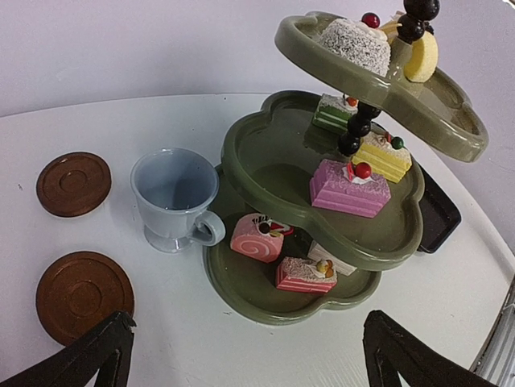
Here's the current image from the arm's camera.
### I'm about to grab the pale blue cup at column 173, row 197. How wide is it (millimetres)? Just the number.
77

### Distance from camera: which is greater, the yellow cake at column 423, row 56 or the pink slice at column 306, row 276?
pink slice

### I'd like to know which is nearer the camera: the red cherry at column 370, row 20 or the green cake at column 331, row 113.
red cherry

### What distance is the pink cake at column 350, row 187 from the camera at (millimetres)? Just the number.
214

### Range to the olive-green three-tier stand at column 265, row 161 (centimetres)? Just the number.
25.4

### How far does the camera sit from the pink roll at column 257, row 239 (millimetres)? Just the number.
298

